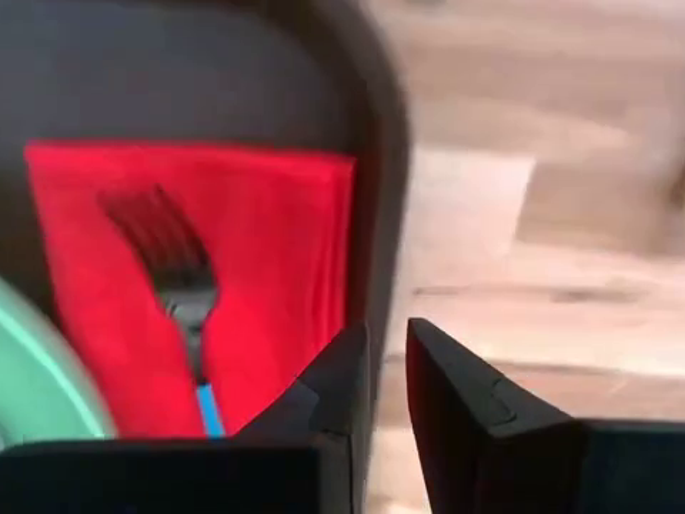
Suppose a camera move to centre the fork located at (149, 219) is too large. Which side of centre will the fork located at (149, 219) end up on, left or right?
right
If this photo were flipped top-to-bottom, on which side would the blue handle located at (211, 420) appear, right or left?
left
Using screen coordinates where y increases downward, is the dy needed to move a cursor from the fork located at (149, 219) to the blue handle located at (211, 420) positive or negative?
positive
